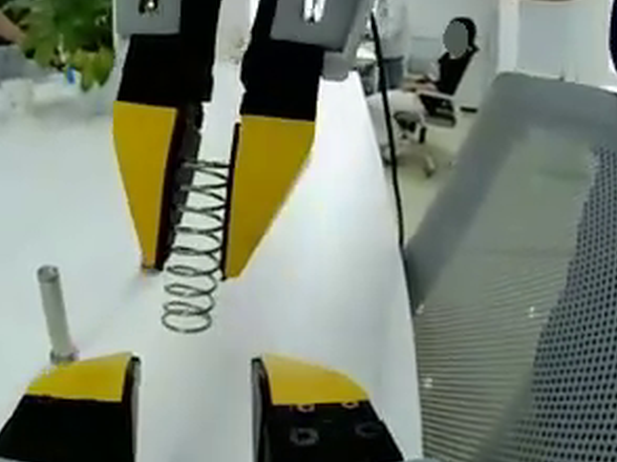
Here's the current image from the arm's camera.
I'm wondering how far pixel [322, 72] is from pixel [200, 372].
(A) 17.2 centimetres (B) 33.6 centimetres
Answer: A
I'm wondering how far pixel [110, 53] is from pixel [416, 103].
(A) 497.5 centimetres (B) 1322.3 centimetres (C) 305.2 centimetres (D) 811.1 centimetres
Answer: C
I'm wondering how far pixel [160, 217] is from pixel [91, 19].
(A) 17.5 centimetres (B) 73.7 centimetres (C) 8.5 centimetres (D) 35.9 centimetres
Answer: B
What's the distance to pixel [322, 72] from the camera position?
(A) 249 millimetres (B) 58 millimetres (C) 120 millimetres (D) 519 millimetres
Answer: C
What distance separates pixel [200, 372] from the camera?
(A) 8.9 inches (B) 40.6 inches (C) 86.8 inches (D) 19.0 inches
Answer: A
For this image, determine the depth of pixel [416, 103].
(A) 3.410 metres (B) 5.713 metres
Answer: A
